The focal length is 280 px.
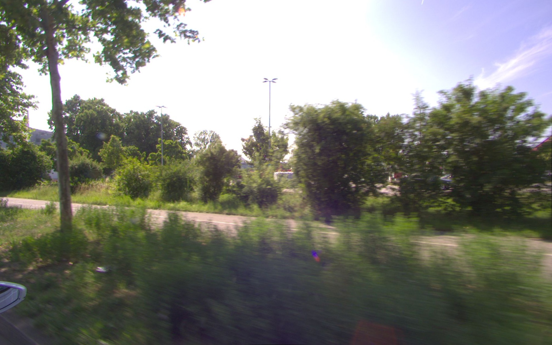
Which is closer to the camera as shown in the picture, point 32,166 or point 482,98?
point 482,98

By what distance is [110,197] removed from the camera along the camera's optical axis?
17.6 metres

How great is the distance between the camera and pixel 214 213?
12048 millimetres

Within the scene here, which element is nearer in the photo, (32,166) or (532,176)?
(532,176)

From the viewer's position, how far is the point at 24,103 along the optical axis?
18.2m

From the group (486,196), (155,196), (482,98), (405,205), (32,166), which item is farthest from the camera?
(32,166)

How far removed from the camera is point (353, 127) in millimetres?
9338

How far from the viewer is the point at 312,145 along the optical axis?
33.5ft

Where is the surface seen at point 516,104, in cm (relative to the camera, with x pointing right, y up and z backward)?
(640, 187, -752)

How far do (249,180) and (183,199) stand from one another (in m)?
4.88

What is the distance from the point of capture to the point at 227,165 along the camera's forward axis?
46.1 ft

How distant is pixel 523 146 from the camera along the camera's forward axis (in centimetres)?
766

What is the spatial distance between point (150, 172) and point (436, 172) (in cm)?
1715

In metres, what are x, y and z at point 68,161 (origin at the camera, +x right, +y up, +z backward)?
(-5.04, 0.38, -6.84)

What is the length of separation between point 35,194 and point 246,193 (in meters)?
21.7

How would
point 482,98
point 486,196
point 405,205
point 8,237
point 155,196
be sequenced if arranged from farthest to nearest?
point 155,196 → point 405,205 → point 486,196 → point 482,98 → point 8,237

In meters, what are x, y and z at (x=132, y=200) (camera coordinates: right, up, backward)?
(-8.32, -1.26, -16.34)

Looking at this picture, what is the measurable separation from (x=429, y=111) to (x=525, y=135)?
2707mm

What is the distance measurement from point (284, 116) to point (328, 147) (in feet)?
8.29

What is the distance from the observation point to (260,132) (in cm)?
2221

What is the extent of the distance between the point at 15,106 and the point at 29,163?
16130 millimetres

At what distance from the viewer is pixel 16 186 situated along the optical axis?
98.9 feet

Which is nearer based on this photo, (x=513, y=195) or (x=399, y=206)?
(x=513, y=195)
